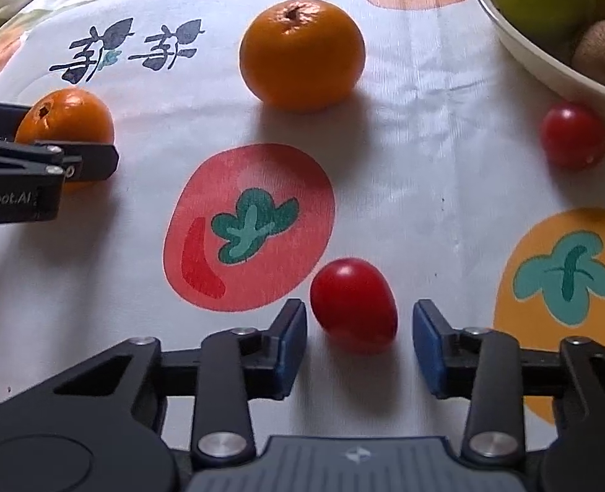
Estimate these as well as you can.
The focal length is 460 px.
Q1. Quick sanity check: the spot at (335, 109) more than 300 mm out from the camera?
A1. no

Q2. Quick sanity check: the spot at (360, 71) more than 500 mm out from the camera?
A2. no

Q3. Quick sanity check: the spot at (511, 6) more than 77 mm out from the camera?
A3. yes

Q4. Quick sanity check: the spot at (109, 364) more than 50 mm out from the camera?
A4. yes

